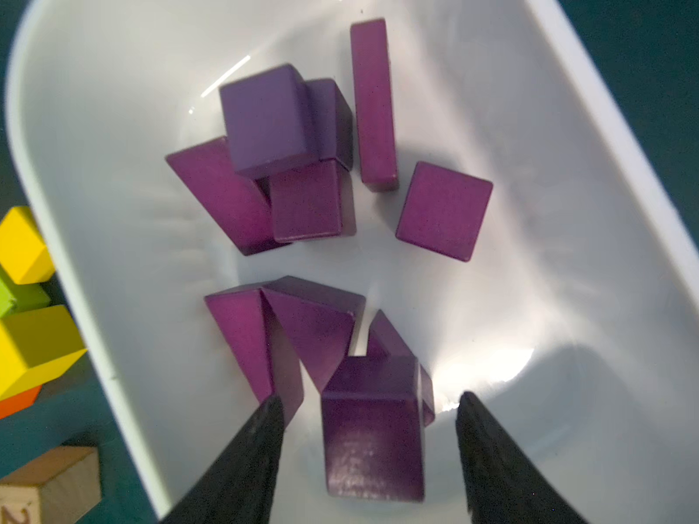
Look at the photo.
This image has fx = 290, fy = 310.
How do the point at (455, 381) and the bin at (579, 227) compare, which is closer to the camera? Closer: the bin at (579, 227)
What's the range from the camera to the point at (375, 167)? 112mm or so.
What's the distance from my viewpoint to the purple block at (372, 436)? 87mm, roughly.
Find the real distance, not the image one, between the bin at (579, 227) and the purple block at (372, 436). I get 89mm.
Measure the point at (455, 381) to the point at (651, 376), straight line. 69mm
